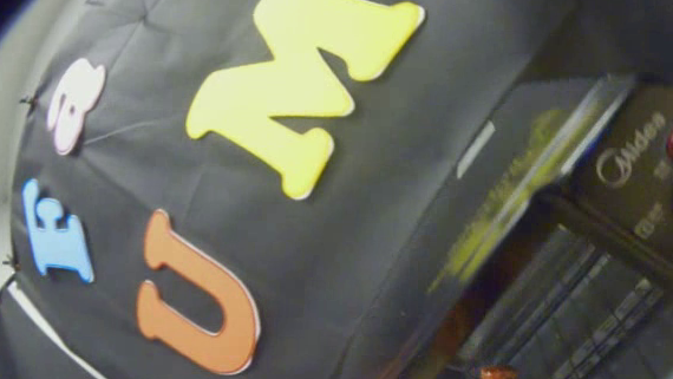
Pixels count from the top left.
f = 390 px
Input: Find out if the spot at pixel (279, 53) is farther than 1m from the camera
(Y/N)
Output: N
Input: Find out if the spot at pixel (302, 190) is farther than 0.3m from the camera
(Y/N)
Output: Y
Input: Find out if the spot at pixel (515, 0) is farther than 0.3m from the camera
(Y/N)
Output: Y
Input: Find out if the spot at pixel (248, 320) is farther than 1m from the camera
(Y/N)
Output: N
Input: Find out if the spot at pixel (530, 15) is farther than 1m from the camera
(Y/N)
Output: N
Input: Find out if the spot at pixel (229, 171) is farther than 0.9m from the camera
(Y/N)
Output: N
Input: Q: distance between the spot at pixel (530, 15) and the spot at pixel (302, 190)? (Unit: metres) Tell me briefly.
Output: The distance from the spot at pixel (530, 15) to the spot at pixel (302, 190) is 0.44m.
